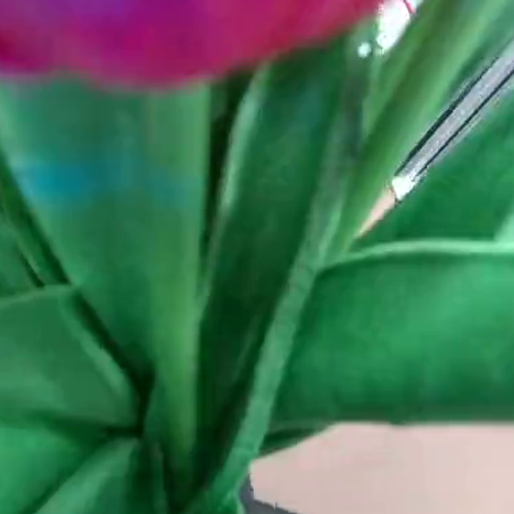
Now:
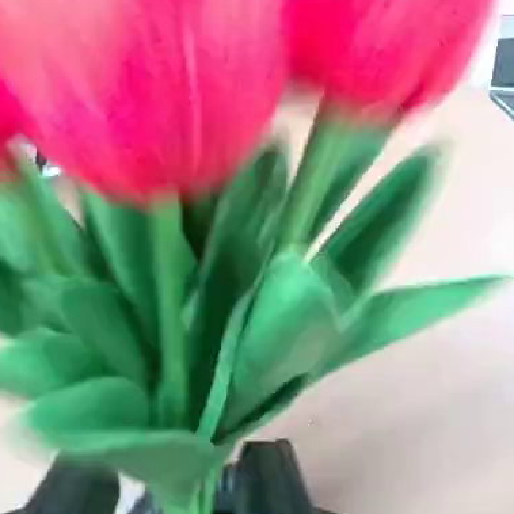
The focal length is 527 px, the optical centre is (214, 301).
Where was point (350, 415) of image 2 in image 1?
[301, 457]
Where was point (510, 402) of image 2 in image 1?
[402, 467]
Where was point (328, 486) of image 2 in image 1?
[278, 500]
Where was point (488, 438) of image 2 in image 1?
[382, 488]
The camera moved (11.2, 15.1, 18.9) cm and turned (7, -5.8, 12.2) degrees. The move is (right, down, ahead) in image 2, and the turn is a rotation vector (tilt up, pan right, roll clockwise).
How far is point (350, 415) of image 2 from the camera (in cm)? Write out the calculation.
Same point in image 1: (301, 457)
Lens distortion: small
Corrected for the turn = (301, 457) rotated by (-7, 5.8, -12.2) degrees = (402, 505)
Shift in y = 505 - 415 = 90 px
Pixels from centre = 505 - 301 = 204 px
Depth = (focal length * move down - pixels from centre * move ahead) / shift = (527 * 15.1 - 204 * 18.9) / 90 = (7957.7 - 3855.6) / 90 = 4102.1 / 90 = 45.6 cm
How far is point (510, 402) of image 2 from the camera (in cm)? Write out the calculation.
Same point in image 1: (402, 467)
Lens distortion: small
Corrected for the turn = (402, 467) rotated by (-7, 5.8, -12.2) degrees = (516, 496)
Shift in y = 496 - 402 = 94 px
Pixels from centre = 496 - 301 = 195 px
Depth = (focal length * move down - pixels from centre * move ahead) / shift = (527 * 15.1 - 195 * 18.9) / 94 = (7957.7 - 3685.5) / 94 = 4272.2 / 94 = 45.4 cm
